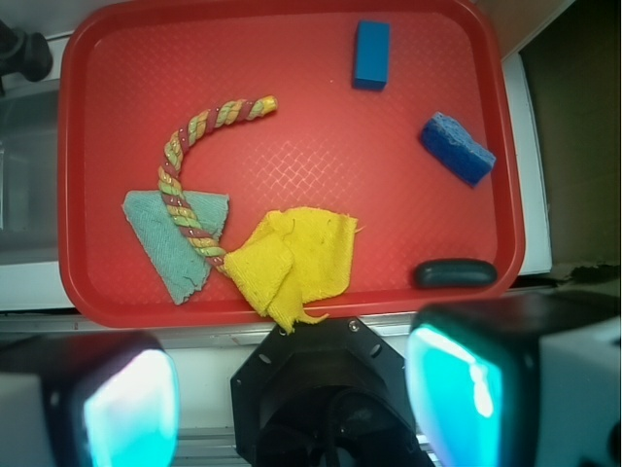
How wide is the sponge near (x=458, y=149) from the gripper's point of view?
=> about 3.1 centimeters
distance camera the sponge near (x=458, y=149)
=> about 25.4 centimeters
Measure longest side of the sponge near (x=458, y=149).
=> about 6.5 centimeters
